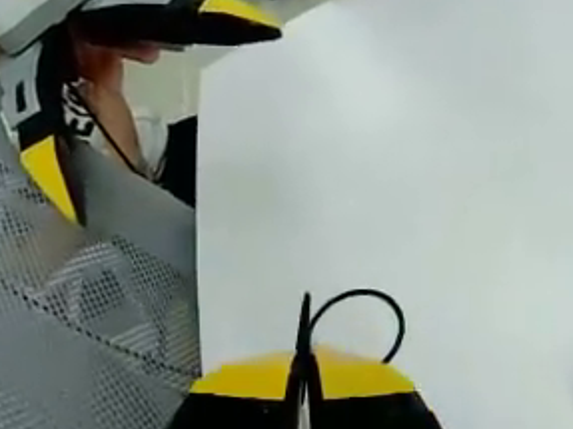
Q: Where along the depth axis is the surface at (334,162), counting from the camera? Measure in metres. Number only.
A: 0.258
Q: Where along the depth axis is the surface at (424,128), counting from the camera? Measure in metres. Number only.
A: 0.240
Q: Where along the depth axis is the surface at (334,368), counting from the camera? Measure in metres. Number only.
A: 0.101
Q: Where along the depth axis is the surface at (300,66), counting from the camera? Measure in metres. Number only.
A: 0.383
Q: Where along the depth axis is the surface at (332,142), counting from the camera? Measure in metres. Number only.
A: 0.273
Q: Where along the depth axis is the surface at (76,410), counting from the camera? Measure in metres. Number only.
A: 0.161
